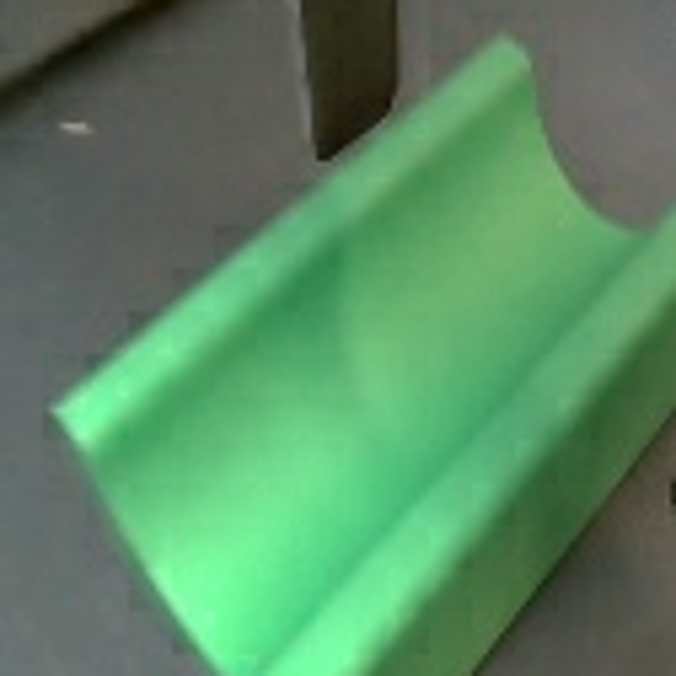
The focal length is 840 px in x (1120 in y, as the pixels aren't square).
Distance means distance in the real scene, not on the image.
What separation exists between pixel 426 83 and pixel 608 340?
0.361 ft

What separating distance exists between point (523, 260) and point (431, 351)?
0.025 m

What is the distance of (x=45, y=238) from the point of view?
207mm

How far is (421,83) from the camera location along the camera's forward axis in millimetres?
224

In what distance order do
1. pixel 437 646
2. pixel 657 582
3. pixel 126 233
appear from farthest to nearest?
1. pixel 126 233
2. pixel 657 582
3. pixel 437 646

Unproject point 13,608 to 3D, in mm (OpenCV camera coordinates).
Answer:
(-58, 37, 156)

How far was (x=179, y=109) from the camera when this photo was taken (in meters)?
0.228

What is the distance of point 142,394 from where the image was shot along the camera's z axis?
133mm

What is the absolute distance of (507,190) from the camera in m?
0.168

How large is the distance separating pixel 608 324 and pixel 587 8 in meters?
0.130

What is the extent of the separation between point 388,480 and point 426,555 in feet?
0.091

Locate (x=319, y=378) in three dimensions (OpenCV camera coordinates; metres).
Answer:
(-0.003, 0.005, 0.148)

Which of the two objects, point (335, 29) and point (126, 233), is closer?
point (335, 29)

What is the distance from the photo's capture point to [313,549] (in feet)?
0.442

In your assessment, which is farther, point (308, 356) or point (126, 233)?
point (126, 233)

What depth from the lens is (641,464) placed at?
156 millimetres

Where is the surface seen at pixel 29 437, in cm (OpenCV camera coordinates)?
(-6.1, 1.5, 17.6)

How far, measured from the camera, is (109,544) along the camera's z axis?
0.161m

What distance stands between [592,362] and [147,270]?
0.359 feet

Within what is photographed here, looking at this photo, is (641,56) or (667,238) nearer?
(667,238)

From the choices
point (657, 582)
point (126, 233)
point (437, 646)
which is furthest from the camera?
point (126, 233)

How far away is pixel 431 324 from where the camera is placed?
155mm

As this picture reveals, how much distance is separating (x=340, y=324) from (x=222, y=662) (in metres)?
0.048
